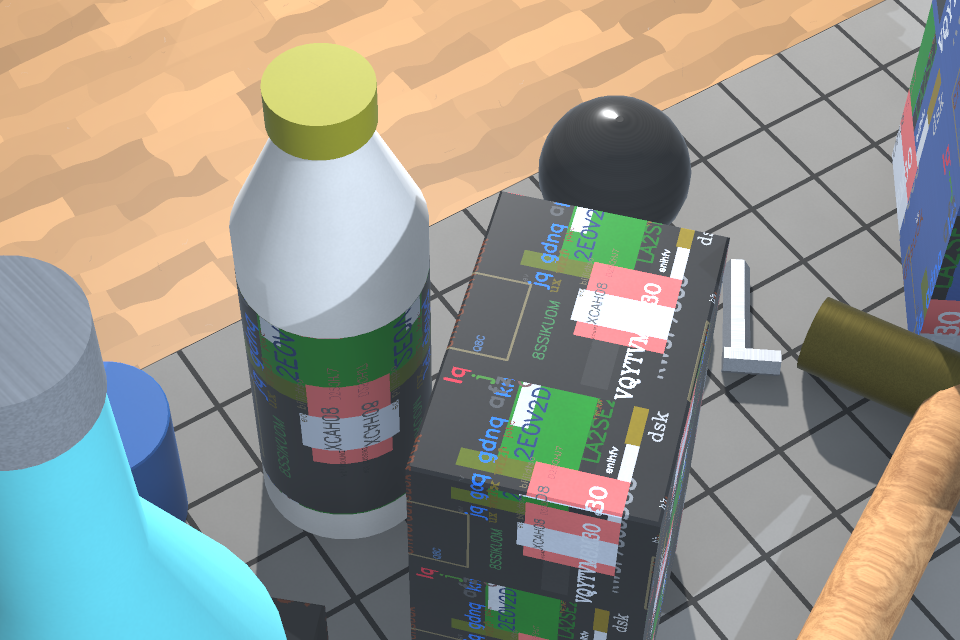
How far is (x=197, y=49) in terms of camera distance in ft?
5.348

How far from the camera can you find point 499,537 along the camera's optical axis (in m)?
0.475

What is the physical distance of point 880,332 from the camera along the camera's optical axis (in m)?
0.651

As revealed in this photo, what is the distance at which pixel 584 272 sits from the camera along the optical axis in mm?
498

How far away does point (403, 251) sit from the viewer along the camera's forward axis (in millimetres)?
537

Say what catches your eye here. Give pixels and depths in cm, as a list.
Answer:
- ball (617, 160): 66.6 cm
- box (562, 428): 46.8 cm

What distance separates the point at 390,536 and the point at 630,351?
0.175 m

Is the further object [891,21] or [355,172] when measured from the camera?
[891,21]

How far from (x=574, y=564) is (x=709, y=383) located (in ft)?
0.677

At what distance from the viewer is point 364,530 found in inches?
24.73

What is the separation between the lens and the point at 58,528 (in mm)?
324

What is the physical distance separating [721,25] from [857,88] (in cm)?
91.3

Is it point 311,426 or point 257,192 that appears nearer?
point 257,192

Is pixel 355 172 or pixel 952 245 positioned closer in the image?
pixel 355 172

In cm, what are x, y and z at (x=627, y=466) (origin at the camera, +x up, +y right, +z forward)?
(-3.5, 3.5, 46.2)

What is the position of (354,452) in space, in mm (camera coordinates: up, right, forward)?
(-40, -38, 592)

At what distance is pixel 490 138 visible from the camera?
1.572 metres

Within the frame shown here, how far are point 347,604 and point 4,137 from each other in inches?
40.80
